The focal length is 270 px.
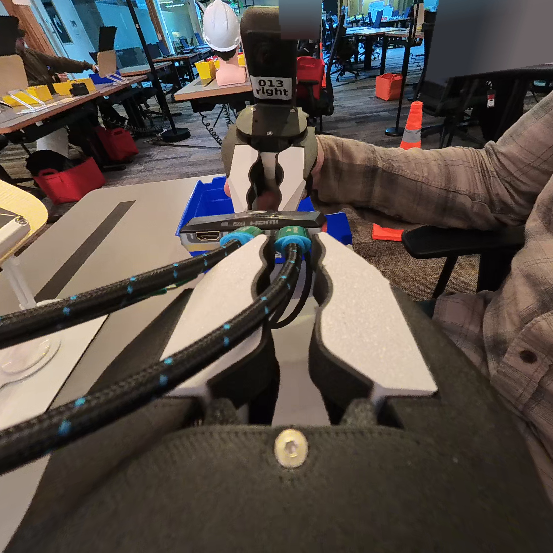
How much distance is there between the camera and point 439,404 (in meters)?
0.059

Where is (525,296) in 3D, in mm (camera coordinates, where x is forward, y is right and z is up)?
(253, 249, -19)

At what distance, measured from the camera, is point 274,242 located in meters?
0.133

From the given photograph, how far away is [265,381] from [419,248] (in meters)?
0.394

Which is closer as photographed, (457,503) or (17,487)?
(457,503)

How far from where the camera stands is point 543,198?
0.873ft

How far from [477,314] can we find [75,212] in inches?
38.78

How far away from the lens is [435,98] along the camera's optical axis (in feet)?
6.778

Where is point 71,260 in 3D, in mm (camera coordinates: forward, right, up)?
(623, -447, 40)

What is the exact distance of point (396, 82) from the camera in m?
3.622

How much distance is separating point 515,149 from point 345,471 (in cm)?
43.1

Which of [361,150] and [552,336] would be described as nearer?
[552,336]

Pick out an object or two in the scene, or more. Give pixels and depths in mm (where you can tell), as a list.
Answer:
- blue bin [211,204]: 626 mm
- braided cable [281,284]

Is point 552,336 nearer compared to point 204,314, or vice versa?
point 204,314

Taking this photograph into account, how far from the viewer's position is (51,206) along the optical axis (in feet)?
8.401

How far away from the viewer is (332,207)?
385 mm

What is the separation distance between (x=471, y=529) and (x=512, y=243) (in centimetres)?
46.2

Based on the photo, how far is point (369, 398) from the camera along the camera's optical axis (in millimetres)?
63
